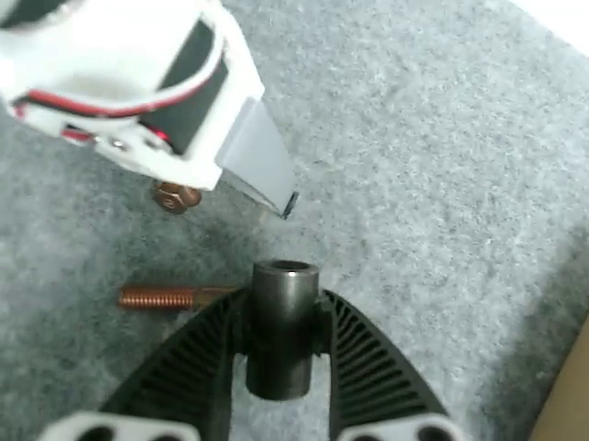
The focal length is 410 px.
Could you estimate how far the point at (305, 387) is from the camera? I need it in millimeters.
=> I'd estimate 120 millimeters.
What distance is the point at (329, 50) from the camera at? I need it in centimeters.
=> 25.7 centimeters.
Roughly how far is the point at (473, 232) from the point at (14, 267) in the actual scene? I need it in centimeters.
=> Roughly 20.6 centimeters.
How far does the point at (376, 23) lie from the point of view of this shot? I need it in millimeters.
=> 285 millimeters from the camera.
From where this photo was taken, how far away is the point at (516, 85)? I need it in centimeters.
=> 29.6 centimeters.
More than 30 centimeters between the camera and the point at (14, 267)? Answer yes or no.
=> no
